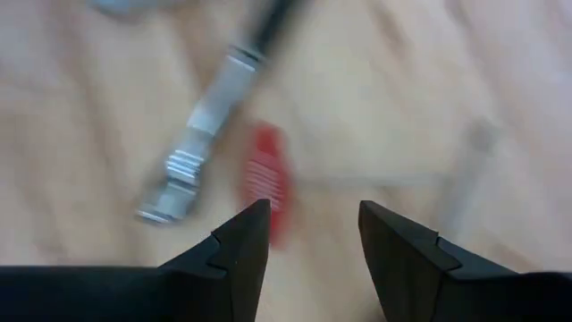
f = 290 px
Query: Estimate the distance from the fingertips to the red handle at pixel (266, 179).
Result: Around 9.1 cm.
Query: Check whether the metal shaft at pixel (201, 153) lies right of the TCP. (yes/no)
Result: No.
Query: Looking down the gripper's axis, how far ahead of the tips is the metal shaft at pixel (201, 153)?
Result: Around 8.1 cm.
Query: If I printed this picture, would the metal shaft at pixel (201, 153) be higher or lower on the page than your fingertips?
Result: Higher.
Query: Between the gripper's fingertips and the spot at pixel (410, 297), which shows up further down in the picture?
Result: The spot at pixel (410, 297).
